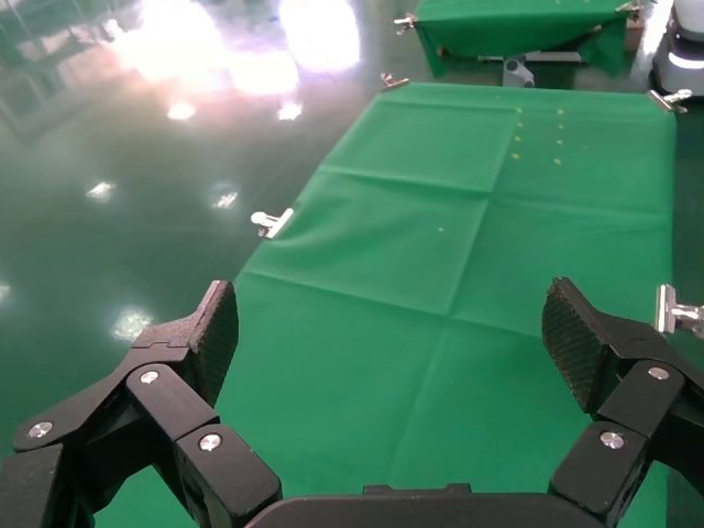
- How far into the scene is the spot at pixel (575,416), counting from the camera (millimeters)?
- 525 mm
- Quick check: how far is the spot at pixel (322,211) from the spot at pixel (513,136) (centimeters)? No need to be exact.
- 38 cm
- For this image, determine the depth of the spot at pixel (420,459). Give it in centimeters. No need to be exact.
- 51 cm
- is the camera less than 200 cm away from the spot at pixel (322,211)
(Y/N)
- Y
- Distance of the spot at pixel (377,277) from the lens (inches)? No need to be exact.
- 27 in
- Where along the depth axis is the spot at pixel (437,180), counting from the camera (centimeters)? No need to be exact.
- 81 cm
